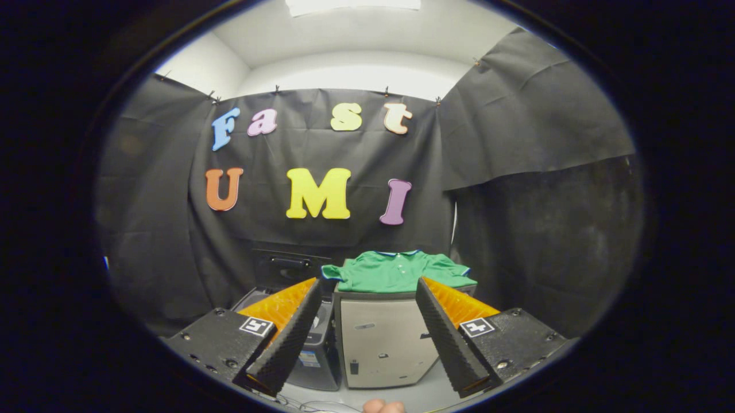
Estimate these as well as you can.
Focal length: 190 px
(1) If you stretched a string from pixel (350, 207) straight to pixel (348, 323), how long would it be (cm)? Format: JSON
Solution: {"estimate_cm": 74}
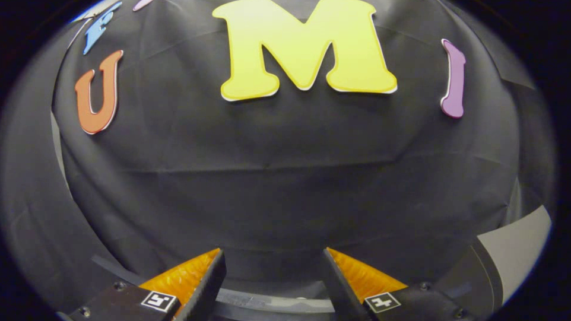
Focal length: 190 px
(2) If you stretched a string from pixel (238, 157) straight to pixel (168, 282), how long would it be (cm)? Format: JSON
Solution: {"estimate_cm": 34}
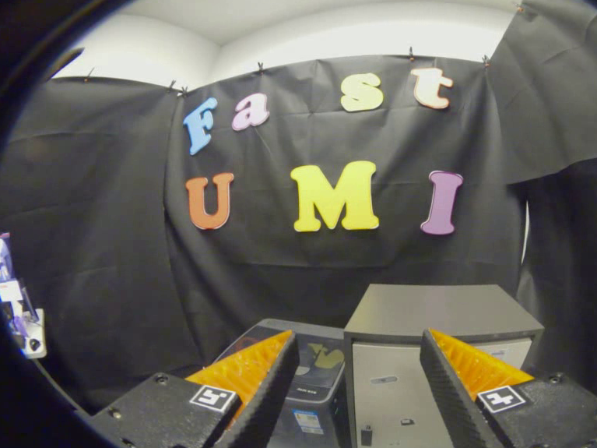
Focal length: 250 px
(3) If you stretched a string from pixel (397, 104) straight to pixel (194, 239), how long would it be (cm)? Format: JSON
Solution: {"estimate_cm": 57}
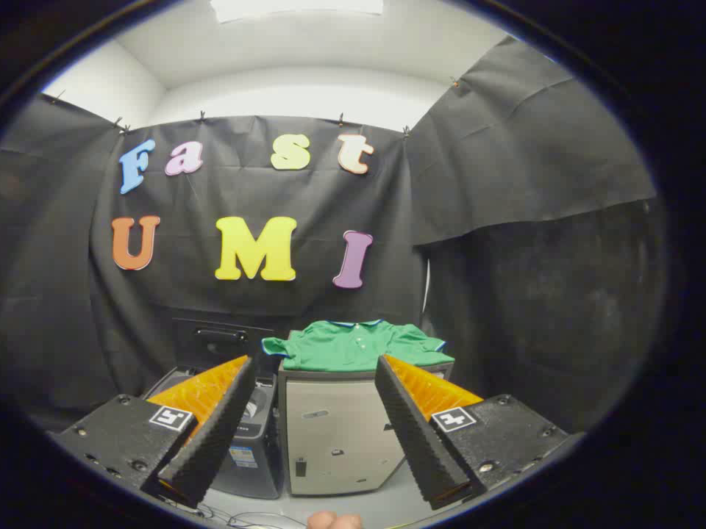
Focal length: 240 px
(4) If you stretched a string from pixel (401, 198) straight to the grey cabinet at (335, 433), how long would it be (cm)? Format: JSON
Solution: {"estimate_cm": 116}
